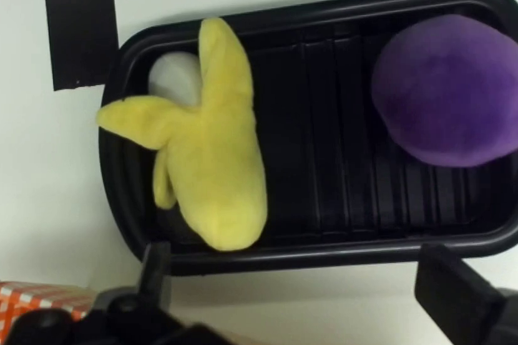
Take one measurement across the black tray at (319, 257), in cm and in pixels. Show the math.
True size ≈ 15.1 cm
Edges: (318, 3), (338, 264)
Size in pixels = √((338 - 318)² + (264 - 3)²) = 262 px
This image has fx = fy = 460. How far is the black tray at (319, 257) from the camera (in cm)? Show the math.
Depth = focal length · true size / size in pixels = 460 · 15.1 / 262 = 26.5 cm
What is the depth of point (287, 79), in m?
0.29
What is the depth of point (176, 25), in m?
0.28
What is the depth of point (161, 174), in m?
0.27
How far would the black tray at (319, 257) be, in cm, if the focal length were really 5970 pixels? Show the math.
Depth = focal length · true size / size in pixels = 5970 · 15.1 / 262 = 344.1 cm
